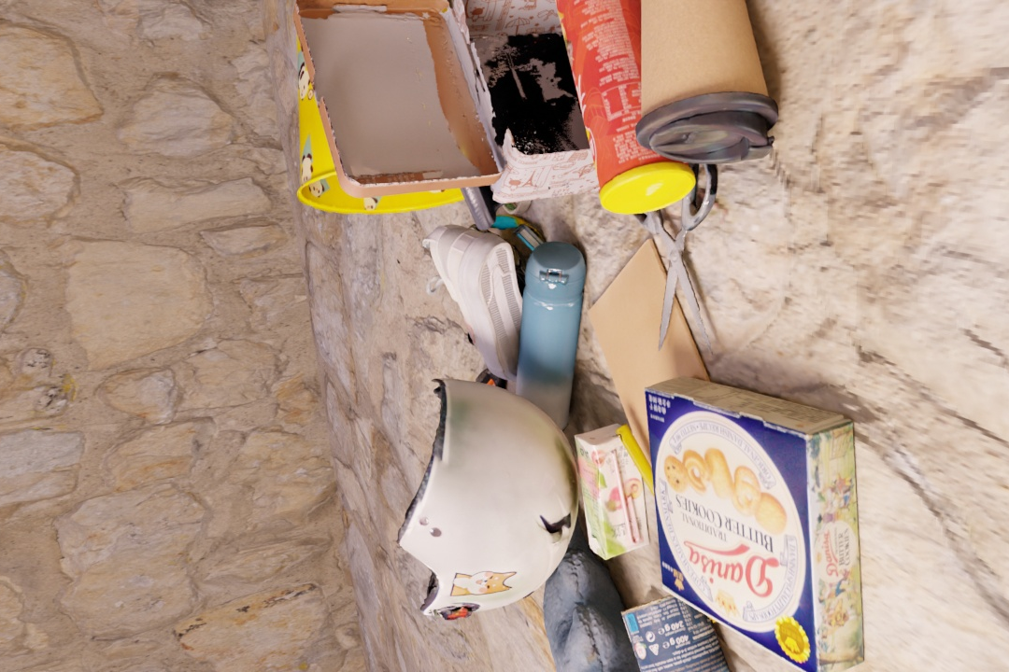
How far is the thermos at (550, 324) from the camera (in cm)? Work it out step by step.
Edge pixels: (561, 241), (546, 414)
Physical size across the line of sight ≈ 18.5 cm
Size in the image = √((561 - 546)² + (414 - 241)²) = 174 px
Focal length ≈ 860 px
Distance = focal length × physical size / size in the image = 860 × 18.5 / 174 = 91.4 cm
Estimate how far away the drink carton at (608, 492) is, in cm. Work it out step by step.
Edge pixels: (603, 426), (625, 553)
Physical size across the line of sight ≈ 12.7 cm
Size in the image = √((625 - 603)² + (553 - 426)²) = 129 px
Distance = focal length × physical size / size in the image = 860 × 12.7 / 129 = 84.7 cm
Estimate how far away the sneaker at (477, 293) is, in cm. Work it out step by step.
Edge pixels: (435, 228), (514, 381)
Physical size across the line of sight ≈ 18.5 cm
Size in the image = √((514 - 435)² + (381 - 228)²) = 172 px
Distance = focal length × physical size / size in the image = 860 × 18.5 / 172 = 92.5 cm
